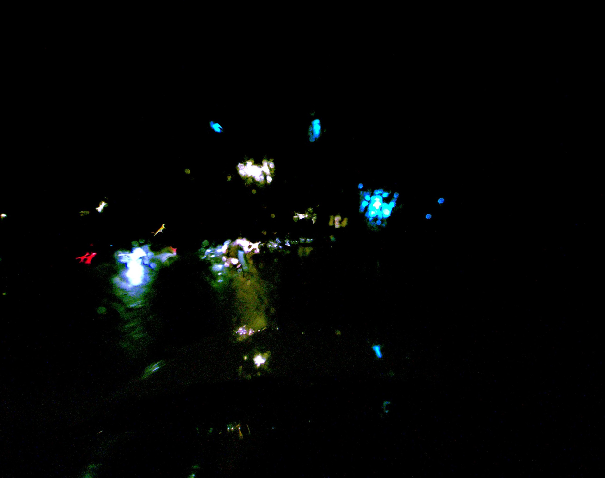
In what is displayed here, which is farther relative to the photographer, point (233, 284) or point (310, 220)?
point (310, 220)

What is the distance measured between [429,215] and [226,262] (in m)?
15.1

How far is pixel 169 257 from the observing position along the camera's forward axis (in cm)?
2120

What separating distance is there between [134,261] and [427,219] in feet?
68.2

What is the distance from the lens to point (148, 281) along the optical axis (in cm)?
904

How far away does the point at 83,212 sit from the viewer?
24624 mm

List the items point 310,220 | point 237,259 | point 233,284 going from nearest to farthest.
point 233,284 < point 237,259 < point 310,220

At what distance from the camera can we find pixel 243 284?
8222 millimetres

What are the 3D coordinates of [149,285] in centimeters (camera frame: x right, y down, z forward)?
(-564, 170, 812)

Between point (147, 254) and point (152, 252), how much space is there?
1.82 ft

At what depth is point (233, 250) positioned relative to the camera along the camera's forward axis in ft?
92.7

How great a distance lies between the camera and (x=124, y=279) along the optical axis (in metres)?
9.91

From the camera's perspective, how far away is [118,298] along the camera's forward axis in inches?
250

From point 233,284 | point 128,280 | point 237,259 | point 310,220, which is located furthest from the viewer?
point 310,220

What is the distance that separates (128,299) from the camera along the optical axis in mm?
6364

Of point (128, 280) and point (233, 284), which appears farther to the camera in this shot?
point (128, 280)

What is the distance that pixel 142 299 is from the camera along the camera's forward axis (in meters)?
6.44

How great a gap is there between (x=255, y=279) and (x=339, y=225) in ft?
48.9

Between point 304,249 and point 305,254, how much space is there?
5.10ft

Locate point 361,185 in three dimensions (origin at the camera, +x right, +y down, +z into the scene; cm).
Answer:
(197, -184, 810)

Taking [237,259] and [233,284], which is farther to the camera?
[237,259]

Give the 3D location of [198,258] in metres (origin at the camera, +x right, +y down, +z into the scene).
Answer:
(-8.22, 1.53, 17.17)

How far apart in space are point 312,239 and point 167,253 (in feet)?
165
